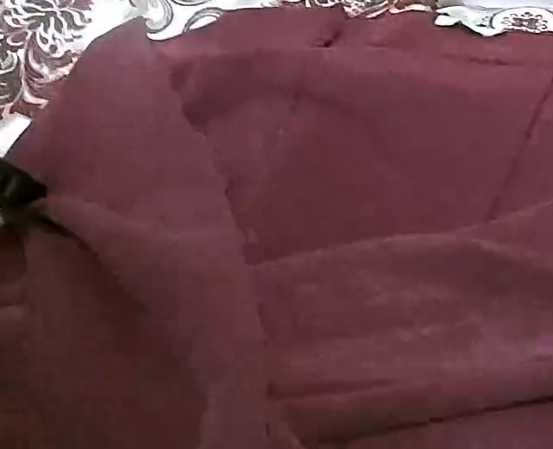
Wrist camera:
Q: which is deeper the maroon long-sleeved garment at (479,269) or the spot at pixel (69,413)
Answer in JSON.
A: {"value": "maroon long-sleeved garment at (479,269)"}
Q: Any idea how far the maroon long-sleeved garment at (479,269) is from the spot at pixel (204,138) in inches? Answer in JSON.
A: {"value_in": 6.3}
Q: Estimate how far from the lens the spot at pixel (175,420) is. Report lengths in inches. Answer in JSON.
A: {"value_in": 6.9}
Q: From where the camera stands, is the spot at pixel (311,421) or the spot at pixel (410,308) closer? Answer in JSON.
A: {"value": "spot at pixel (311,421)"}
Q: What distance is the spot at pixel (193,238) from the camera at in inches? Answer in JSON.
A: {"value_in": 9.3}
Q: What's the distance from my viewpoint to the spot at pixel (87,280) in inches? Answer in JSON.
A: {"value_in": 9.1}
